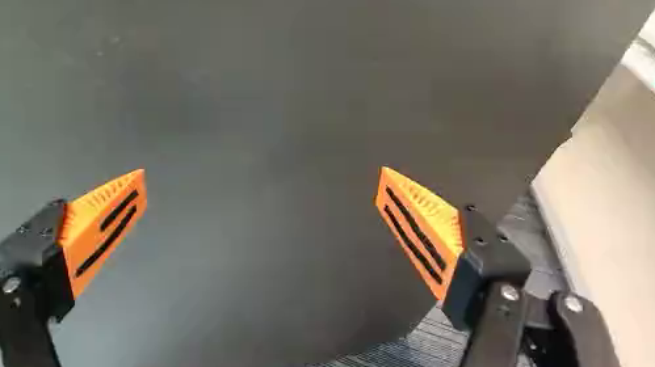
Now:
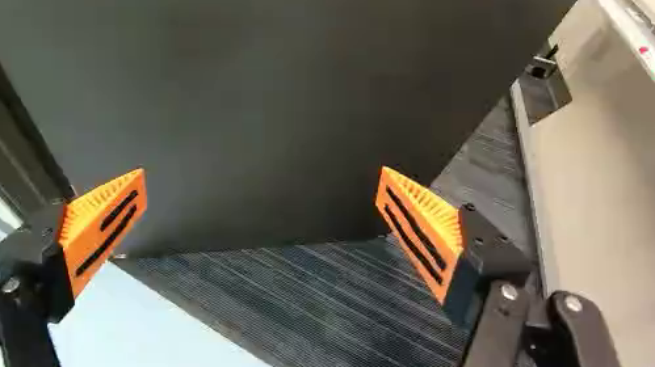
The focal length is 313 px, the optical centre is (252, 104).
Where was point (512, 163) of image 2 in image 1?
[521, 210]
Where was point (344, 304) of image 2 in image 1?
out of view
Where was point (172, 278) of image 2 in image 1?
out of view
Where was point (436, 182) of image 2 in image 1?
hidden
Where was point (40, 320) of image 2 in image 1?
on the gripper
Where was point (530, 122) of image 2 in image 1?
hidden
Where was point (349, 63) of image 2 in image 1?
[334, 179]
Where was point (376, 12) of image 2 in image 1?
[365, 112]
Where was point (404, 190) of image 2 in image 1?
on the gripper
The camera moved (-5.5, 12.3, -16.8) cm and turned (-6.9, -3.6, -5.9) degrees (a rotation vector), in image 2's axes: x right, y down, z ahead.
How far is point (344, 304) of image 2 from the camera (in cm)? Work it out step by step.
Match in image 1: out of view, so can't triangulate
Estimated depth ≈ 90.3 cm
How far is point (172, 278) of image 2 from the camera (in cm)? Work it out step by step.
Match in image 1: out of view, so can't triangulate
Estimated depth ≈ 91.6 cm
